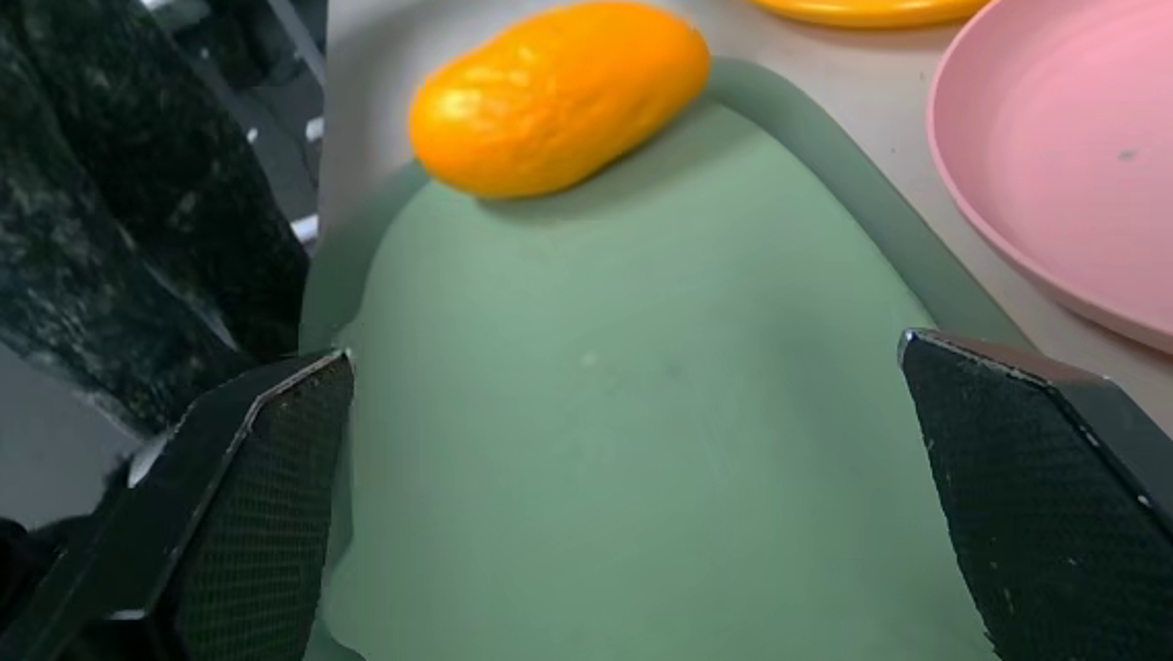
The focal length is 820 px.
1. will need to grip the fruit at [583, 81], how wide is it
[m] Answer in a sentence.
The width across the fruit at [583, 81] works out to 0.057 m.
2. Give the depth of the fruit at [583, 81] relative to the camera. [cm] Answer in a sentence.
The fruit at [583, 81] is at a depth of 27.3 cm.
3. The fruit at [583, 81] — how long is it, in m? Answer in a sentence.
Judging from the image, the fruit at [583, 81] is about 0.103 m long.
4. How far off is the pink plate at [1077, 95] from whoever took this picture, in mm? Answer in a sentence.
The distance from the camera to the pink plate at [1077, 95] is 247 mm.
